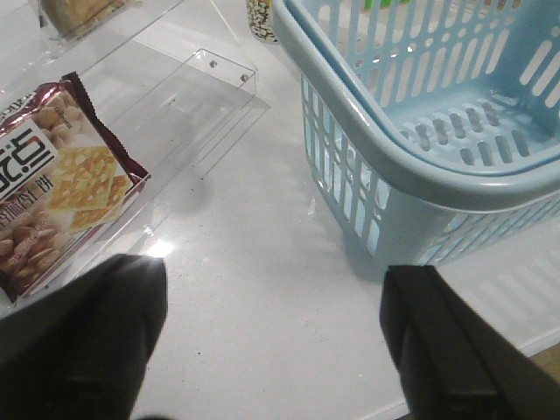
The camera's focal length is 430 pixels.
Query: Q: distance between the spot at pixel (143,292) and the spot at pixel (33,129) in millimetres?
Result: Approx. 267 mm
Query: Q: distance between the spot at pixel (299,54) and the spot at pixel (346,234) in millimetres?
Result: Approx. 185 mm
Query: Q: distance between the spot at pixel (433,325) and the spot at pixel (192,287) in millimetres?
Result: Approx. 303 mm
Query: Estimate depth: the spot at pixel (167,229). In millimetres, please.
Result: Approx. 397 mm
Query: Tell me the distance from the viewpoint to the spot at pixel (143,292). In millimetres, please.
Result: Approx. 95 mm
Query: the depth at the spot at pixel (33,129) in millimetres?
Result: Approx. 309 mm
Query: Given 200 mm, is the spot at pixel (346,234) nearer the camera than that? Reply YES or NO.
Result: NO
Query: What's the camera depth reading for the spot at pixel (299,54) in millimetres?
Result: Approx. 264 mm
